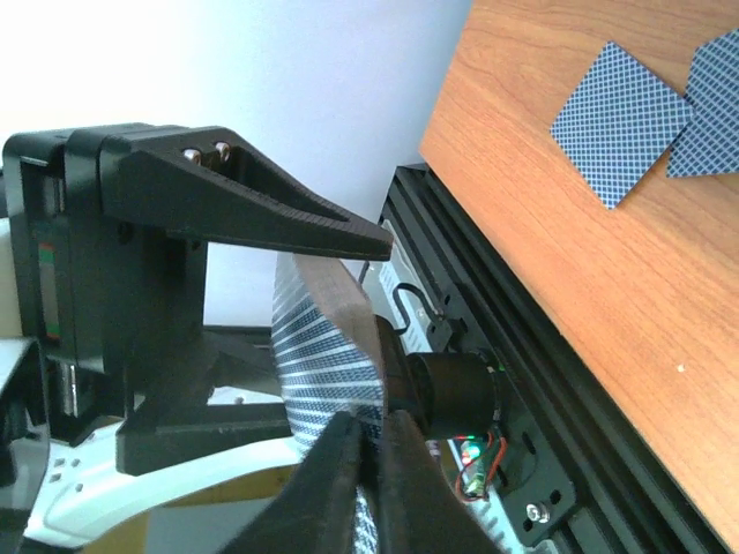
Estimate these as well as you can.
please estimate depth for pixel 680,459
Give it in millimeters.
Depth: 207 mm.
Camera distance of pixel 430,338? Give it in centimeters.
42.8 cm.
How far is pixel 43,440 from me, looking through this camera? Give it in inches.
About 5.6 in.
